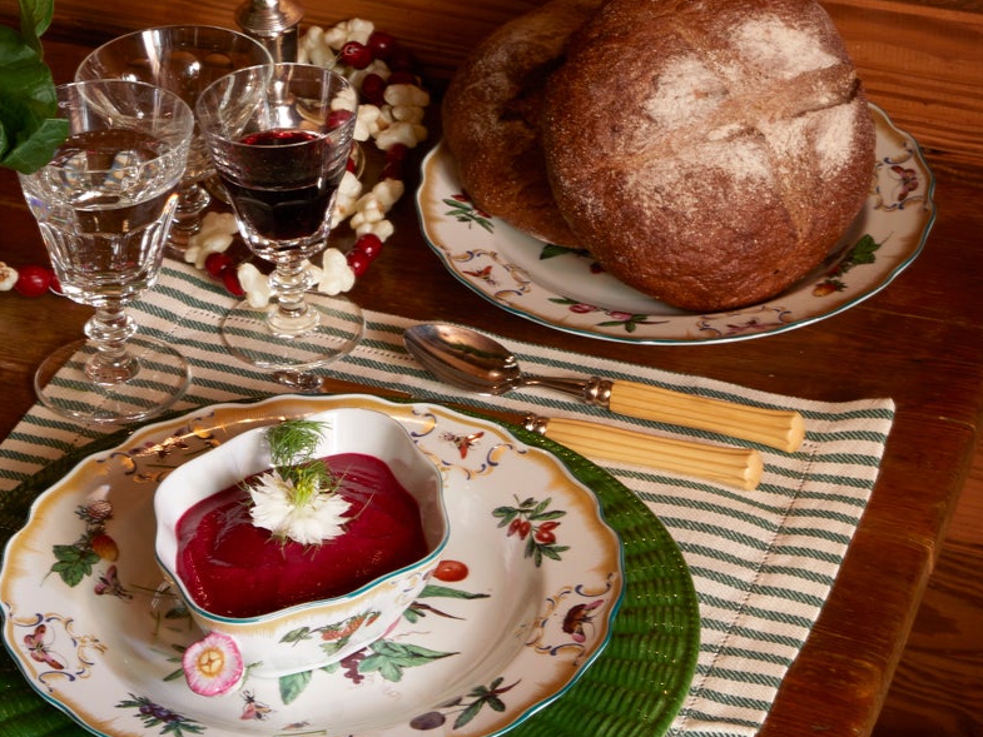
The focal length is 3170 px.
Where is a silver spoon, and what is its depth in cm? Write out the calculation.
Location: (601, 393)
Edges: (406, 343), (802, 438)
Span in the image = √((802 - 406)² + (438 - 343)²) = 407 px
True span ≈ 19.0 cm
Depth = focal length · true span / span in the image = 3170 · 19.0 / 407 = 148.0 cm
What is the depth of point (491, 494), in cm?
136.3
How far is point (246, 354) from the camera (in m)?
1.55
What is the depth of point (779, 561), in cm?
136.8
